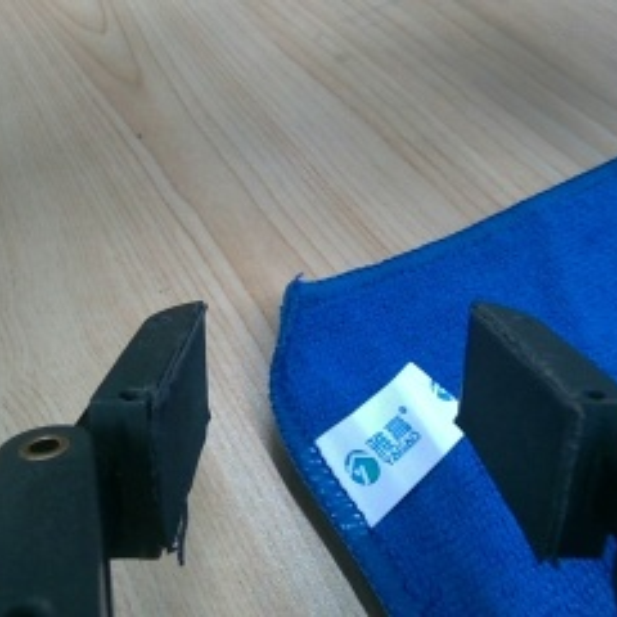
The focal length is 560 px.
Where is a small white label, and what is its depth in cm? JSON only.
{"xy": [386, 443], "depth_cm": 12.8}
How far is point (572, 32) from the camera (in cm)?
21.3
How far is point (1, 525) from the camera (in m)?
0.054
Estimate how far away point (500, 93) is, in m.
0.194
